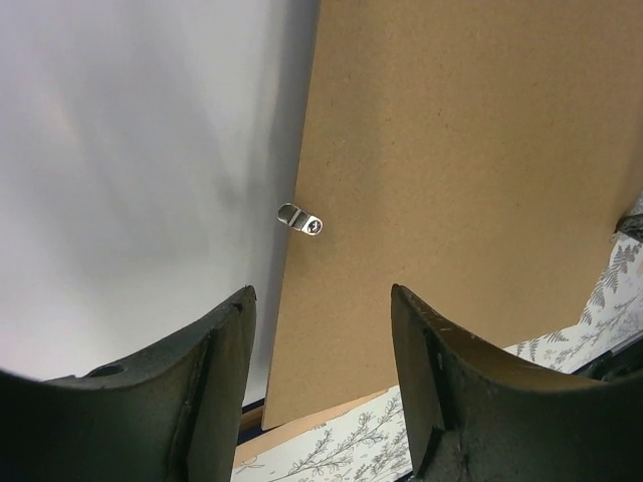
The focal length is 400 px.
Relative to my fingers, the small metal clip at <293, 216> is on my left.
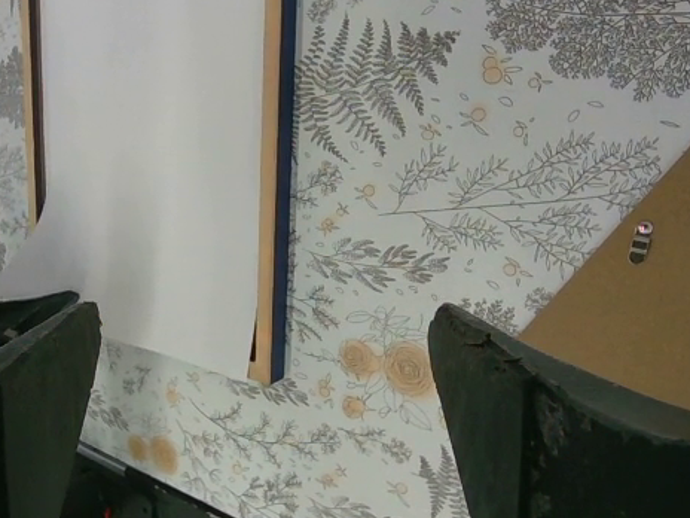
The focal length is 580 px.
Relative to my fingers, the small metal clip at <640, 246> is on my right.
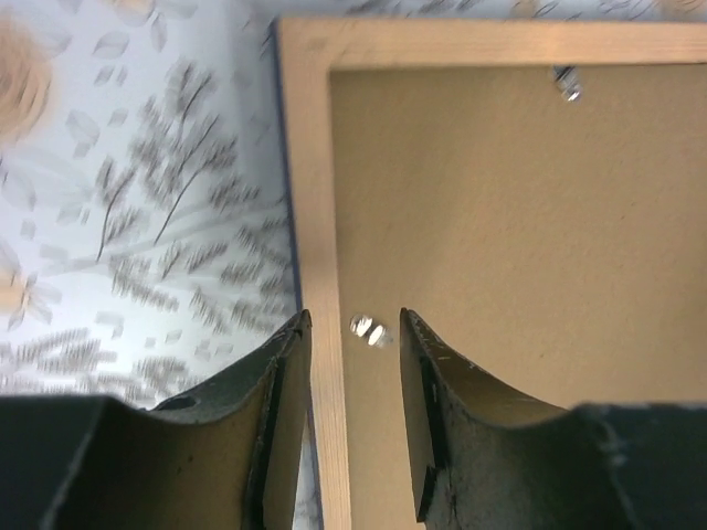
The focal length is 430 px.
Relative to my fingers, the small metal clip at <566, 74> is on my right.
